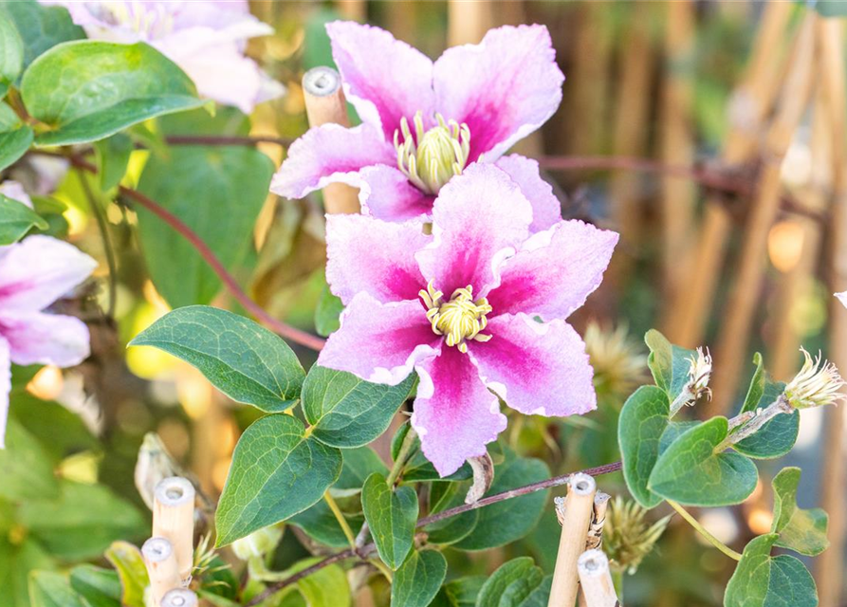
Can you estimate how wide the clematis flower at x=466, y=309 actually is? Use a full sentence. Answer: The real width of the clematis flower at x=466, y=309 is roughly 0.090 m.
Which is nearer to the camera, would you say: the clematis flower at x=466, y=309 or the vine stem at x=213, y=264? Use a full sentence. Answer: Comparing the clematis flower at x=466, y=309 with the vine stem at x=213, y=264, the nearer to the camera is the clematis flower.
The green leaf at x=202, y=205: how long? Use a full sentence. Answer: At full length, the green leaf at x=202, y=205 measures close to 0.088 m.
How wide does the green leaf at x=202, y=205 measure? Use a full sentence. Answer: The span of the green leaf at x=202, y=205 from edge to edge is 0.053 m.
